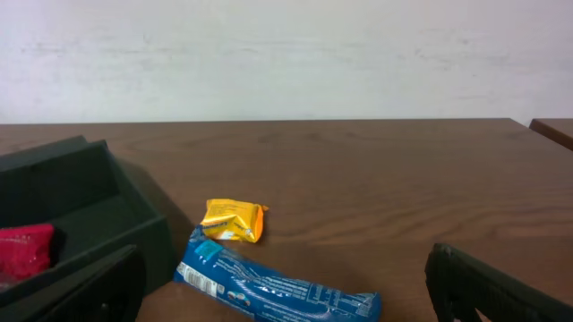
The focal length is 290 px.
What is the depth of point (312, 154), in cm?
48.7
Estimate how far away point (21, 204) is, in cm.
32.2
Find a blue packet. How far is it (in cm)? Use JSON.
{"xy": [273, 298], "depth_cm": 22.2}
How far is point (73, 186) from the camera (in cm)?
35.0
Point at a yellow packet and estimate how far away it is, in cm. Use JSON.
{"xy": [231, 223], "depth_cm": 30.8}
